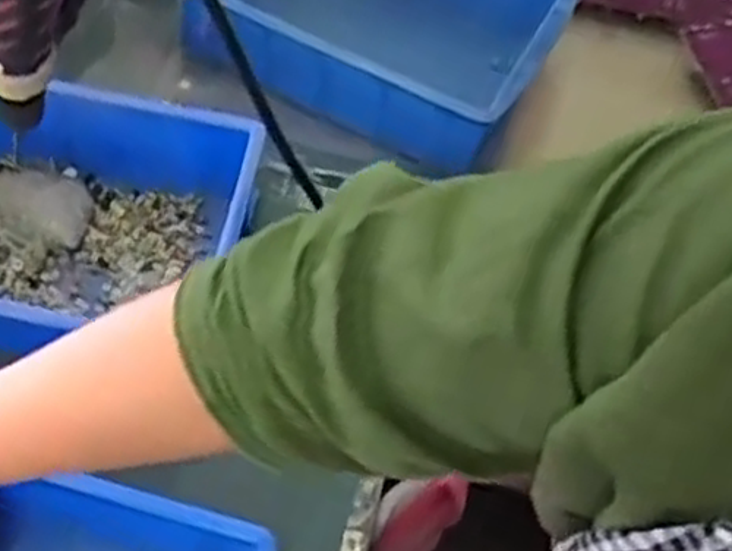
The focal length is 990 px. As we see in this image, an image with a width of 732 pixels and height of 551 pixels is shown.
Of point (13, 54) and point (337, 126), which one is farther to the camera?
point (337, 126)

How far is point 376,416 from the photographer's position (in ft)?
1.181

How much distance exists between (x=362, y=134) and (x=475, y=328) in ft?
1.747

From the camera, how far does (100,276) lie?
2.380 ft

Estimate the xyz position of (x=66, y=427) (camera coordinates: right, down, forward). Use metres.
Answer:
(-0.129, 0.065, 0.414)

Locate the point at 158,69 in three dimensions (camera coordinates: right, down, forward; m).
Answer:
(-0.204, -0.203, 0.961)

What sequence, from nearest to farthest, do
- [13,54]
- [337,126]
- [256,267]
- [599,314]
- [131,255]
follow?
[599,314]
[256,267]
[13,54]
[131,255]
[337,126]

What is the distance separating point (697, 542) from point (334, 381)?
0.137 m

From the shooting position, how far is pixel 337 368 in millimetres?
358

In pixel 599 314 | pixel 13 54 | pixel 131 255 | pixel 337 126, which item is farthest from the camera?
pixel 337 126

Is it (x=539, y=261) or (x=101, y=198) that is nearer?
(x=539, y=261)

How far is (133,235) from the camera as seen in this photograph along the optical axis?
2.447 feet

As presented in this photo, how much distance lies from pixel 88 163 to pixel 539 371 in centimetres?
54.7

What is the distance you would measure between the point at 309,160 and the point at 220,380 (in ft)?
1.438

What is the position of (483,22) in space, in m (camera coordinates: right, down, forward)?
(0.098, -0.215, 0.862)

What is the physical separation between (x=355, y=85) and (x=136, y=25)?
283mm

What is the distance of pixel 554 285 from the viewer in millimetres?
294

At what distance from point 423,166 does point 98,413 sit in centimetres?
47.5

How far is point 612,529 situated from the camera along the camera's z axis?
0.304m

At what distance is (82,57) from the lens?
0.846 m

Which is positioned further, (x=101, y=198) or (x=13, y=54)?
(x=101, y=198)

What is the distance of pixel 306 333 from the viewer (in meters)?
0.373

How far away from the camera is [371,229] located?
35.2 centimetres
